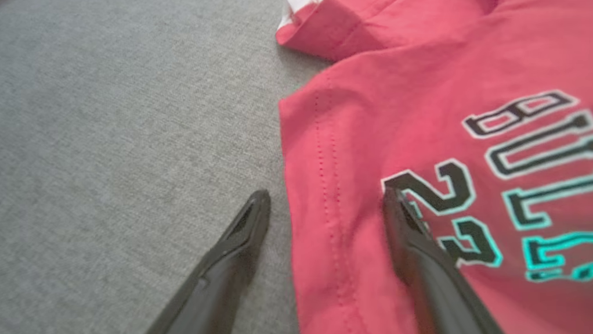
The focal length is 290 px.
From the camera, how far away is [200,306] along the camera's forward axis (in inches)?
2.54

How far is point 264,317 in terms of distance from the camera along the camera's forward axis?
3.42 inches

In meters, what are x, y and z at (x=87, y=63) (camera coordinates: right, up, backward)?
(-0.102, 0.051, -0.148)

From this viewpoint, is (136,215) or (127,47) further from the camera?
(127,47)

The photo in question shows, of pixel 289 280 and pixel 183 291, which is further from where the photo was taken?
pixel 289 280

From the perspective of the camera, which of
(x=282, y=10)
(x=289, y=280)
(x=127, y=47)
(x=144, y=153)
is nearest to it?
(x=289, y=280)

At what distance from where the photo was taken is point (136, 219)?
0.105 meters

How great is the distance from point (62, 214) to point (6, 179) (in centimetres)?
3.3

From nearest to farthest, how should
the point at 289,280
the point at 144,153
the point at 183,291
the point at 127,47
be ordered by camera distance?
the point at 183,291 → the point at 289,280 → the point at 144,153 → the point at 127,47

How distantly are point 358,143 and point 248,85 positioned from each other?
0.064 metres

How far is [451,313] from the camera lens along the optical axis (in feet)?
0.191

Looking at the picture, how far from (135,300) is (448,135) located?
0.112m

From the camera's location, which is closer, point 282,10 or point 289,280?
point 289,280

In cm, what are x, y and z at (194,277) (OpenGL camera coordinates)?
(-2.5, -2.7, -7.1)

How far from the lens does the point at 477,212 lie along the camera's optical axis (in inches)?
2.98

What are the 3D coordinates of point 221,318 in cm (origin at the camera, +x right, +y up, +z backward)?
(-1.7, -3.5, -6.7)

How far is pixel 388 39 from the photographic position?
0.125 m

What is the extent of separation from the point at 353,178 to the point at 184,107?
81 mm

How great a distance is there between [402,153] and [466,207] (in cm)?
3.0

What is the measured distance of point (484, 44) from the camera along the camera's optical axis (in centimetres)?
10.0

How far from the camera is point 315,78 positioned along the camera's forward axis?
110 mm

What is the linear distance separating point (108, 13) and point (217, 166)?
0.433 feet

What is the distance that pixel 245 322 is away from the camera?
87 mm
